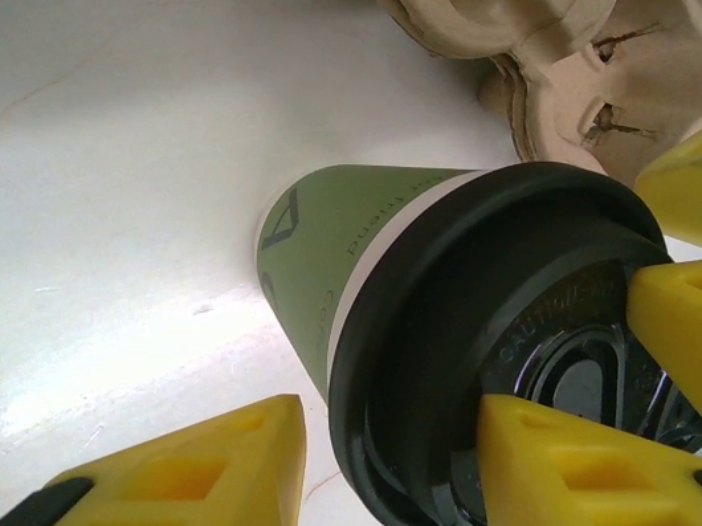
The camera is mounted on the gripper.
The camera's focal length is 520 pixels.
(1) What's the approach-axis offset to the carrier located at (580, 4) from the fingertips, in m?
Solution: Approx. 0.120 metres.
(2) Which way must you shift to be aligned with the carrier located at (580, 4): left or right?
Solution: The answer is right.
